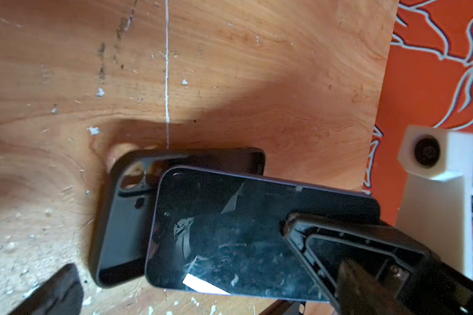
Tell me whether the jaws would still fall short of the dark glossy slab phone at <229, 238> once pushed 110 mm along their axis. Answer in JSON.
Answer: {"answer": false}
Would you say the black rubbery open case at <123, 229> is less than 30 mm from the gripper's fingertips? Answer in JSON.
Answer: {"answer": false}
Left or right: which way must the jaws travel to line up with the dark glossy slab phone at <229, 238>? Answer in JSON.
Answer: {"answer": "right"}
